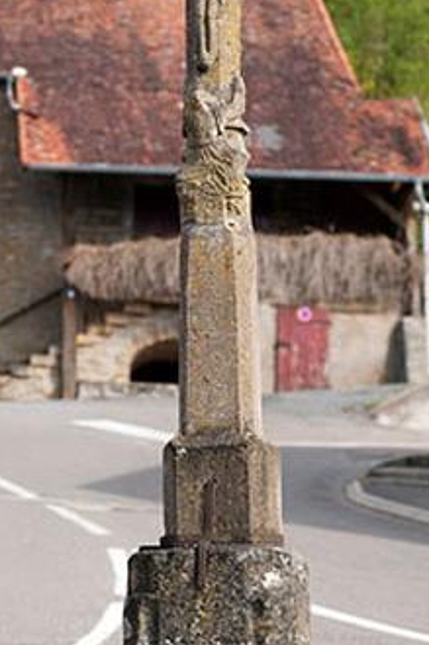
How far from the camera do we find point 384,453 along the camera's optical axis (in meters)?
29.1

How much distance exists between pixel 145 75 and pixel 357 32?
418 inches

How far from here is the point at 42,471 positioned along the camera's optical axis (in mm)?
26029

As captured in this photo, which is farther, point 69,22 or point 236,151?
point 69,22

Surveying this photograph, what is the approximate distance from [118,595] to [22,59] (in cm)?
2663

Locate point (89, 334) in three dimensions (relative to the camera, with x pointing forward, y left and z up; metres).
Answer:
(39.63, 2.04, -0.19)

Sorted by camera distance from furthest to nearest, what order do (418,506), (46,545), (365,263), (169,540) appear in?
(365,263), (418,506), (46,545), (169,540)

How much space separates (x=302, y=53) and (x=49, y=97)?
4.82m

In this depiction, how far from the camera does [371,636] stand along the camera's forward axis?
14.7 metres

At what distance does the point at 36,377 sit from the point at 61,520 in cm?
1881

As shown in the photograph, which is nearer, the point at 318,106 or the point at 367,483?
the point at 367,483

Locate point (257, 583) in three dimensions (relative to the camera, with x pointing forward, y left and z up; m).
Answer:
(7.64, -0.14, -0.82)

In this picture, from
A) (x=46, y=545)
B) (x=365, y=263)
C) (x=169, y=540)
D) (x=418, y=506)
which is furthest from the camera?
(x=365, y=263)

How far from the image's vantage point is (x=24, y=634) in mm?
14682

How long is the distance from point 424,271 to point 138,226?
196 inches

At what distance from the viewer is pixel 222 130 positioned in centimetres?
816

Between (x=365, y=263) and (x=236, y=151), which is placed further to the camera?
(x=365, y=263)

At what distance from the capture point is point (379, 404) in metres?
34.6

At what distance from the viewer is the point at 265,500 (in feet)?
25.7

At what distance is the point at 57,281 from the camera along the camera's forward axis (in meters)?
41.4

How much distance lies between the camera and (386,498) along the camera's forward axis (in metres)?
24.0

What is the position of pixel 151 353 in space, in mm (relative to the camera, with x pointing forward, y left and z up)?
(40706, 1050, -525)

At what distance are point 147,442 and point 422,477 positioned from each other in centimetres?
467
